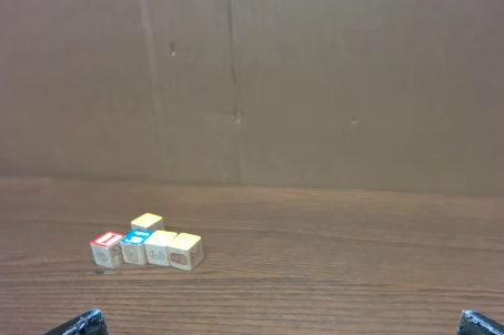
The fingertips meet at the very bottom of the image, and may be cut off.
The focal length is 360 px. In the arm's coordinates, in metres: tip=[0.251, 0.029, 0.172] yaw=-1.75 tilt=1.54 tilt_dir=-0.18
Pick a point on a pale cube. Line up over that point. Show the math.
Pale cube: at (133, 242)
Where the gripper would land: below the image
Gap right in the image ~ -0.178 m
Gap up in the image ~ 0.291 m
Image right, in the arm's axes = (cos(yaw), sin(yaw)) = (cos(-1.75), sin(-1.75)) = (-0.178, -0.984)
Image up, in the arm's axes = (-sin(yaw), cos(yaw)) = (0.984, -0.178)
Move = gap right * image right + gap up * image up = -0.178 * (-0.178, -0.984) + 0.291 * (0.984, -0.178) = (0.318, 0.123) m
Target = tip + move = (0.251, 0.029) + (0.318, 0.123) = (0.569, 0.152) m
Length of the move = sqrt(0.318**2 + 0.123**2) = 0.341 m
Lined up before the move (within 0.02 m)? 0.341 >= 0.02, so no
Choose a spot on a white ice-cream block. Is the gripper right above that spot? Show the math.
White ice-cream block: at (185, 249)
Where the gripper would land: below the image
Gap right in the image ~ -0.112 m
Gap up in the image ~ 0.276 m
Image right, in the arm's axes = (cos(yaw), sin(yaw)) = (cos(-1.75), sin(-1.75)) = (-0.178, -0.984)
Image up, in the arm's axes = (-sin(yaw), cos(yaw)) = (0.984, -0.178)
Move = gap right * image right + gap up * image up = -0.112 * (-0.178, -0.984) + 0.276 * (0.984, -0.178) = (0.292, 0.061) m
Target = tip + move = (0.251, 0.029) + (0.292, 0.061) = (0.543, 0.090) m
Length of the move = sqrt(0.292**2 + 0.061**2) = 0.298 m
Lined up (within 0.02 m)? 0.298 >= 0.02, so no
